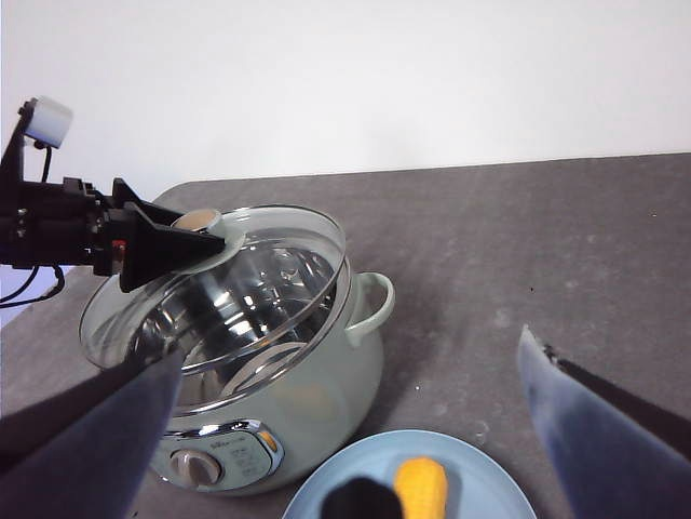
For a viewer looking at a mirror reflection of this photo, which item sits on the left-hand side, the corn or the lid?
the corn
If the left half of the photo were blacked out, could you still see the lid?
no
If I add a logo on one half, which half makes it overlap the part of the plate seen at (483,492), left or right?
right
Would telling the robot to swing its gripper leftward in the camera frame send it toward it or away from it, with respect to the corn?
away from it
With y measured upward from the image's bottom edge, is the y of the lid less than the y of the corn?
no
